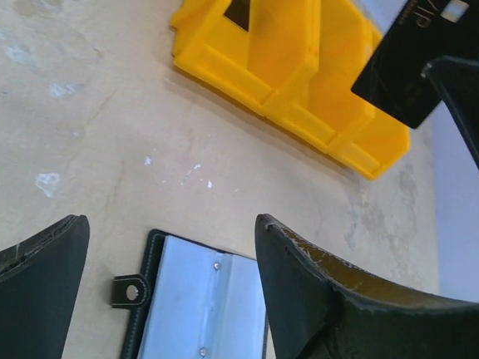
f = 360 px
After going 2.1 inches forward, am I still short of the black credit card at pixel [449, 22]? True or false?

True.

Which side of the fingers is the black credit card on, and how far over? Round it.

Right by 6 inches.

